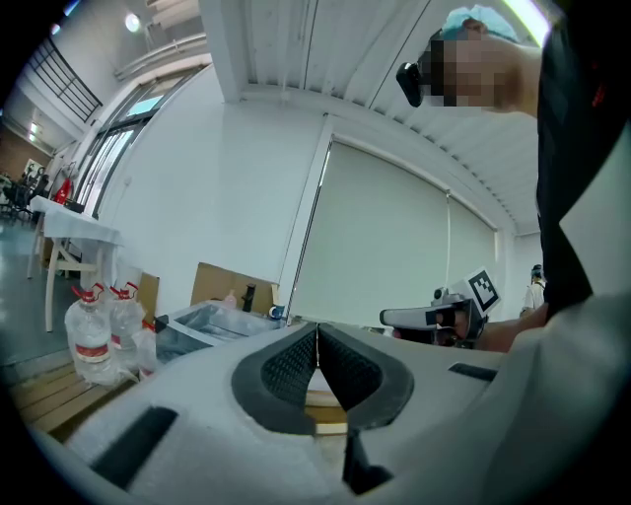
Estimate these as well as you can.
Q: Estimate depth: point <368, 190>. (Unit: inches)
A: Somewhere near 55.2 inches.
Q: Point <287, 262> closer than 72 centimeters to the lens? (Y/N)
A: N
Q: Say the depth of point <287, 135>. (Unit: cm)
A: Approximately 116.5 centimeters.
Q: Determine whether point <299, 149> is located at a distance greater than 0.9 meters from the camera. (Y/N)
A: Y
